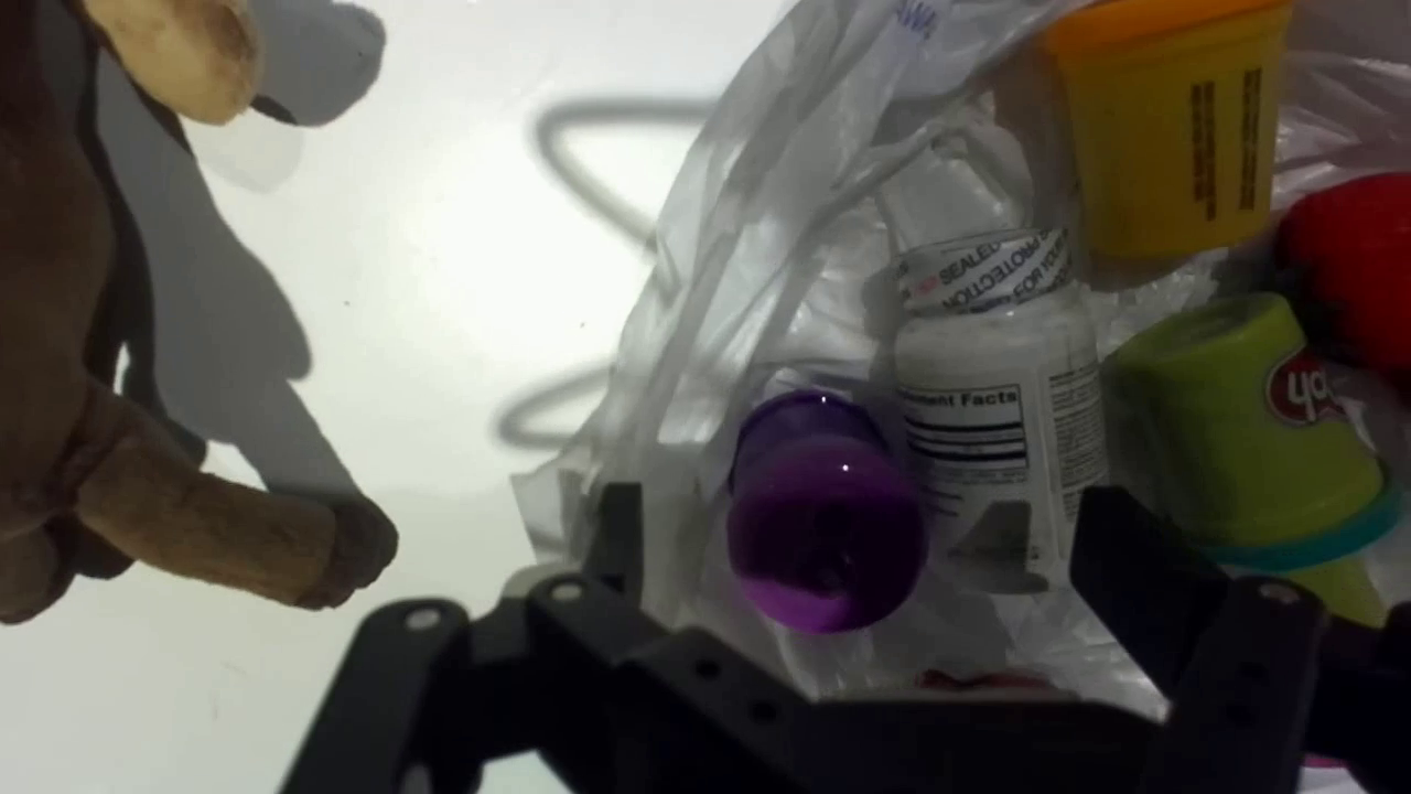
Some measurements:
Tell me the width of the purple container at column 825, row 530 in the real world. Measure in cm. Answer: It's about 4.1 cm across.
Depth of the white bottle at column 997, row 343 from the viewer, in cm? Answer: The depth is 18.0 cm.
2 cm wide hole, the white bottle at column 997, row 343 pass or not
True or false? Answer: false
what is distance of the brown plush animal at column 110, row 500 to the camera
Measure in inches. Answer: The brown plush animal at column 110, row 500 sits about 7.2 in away.
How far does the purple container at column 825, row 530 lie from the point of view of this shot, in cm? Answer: Estimated at 17.5 cm.
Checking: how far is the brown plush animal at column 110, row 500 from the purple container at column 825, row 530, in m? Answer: Somewhere around 0.161 m.
